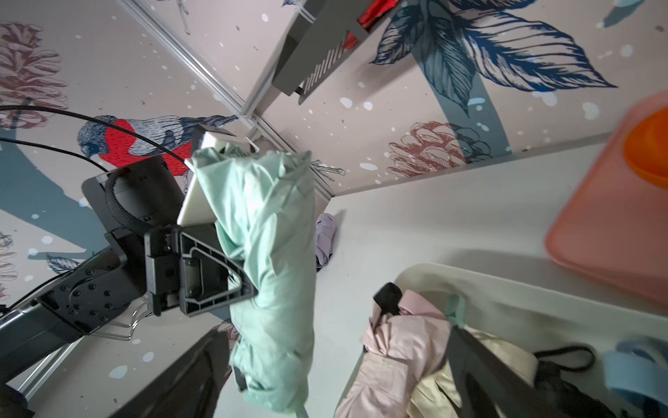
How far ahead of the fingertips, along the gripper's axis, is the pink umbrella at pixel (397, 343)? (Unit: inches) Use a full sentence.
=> For the fingertips to be even with the pink umbrella at pixel (397, 343), the arm must advance 4.2 in.
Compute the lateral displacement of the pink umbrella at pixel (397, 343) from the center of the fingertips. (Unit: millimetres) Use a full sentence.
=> For the fingers to line up with the pink umbrella at pixel (397, 343), the hand should shift 68 mm right.
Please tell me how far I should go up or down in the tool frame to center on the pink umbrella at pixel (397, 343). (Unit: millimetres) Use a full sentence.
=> For the arm to point straight at the pink umbrella at pixel (397, 343), its up/down shift in the gripper frame is 153 mm down.
